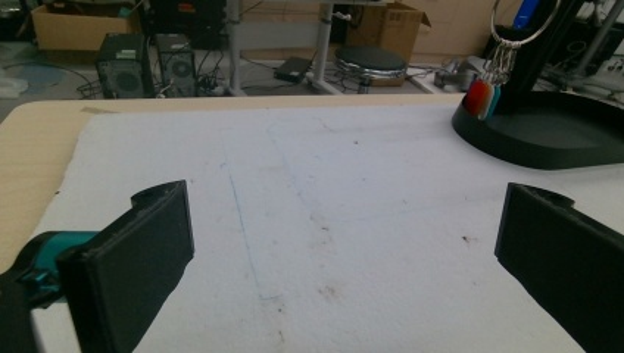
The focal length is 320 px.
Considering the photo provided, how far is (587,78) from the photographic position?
3.013 meters

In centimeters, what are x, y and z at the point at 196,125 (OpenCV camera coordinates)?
(-12.7, -5.6, 35.1)

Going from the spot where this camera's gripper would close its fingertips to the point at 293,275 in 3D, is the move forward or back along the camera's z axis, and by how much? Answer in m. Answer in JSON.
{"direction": "forward", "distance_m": 0.097}

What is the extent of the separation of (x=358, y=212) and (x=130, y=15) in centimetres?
237.5

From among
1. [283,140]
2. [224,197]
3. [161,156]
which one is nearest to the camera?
[224,197]

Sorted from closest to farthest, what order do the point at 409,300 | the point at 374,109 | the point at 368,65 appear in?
the point at 409,300 < the point at 374,109 < the point at 368,65

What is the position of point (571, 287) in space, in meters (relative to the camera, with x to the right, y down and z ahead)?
(0.058, 0.025, 0.071)

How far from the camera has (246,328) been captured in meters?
0.179

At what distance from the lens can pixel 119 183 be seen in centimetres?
26.2

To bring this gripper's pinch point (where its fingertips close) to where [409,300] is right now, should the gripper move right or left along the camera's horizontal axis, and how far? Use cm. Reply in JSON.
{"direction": "right", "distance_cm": 5.4}

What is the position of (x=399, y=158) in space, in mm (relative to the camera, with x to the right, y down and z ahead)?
(95, -20, 347)

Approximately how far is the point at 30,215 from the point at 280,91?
191.6 centimetres

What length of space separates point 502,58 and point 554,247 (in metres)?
0.398

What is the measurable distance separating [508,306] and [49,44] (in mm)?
2607

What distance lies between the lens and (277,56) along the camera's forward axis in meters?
2.566

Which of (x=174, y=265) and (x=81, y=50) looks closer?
(x=174, y=265)

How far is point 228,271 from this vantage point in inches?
8.17

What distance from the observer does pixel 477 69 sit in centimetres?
218.3

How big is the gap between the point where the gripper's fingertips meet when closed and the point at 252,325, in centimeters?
11.1

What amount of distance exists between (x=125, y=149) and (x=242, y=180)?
119mm

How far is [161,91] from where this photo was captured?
1.467 meters

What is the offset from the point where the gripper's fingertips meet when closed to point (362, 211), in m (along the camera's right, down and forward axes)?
(0.033, 0.022, 0.158)

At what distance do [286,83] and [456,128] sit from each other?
1.922 metres

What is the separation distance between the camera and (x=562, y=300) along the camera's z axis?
73mm

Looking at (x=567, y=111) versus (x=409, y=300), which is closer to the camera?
(x=409, y=300)

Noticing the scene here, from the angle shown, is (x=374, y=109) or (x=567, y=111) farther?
(x=567, y=111)

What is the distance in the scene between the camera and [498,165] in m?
0.360
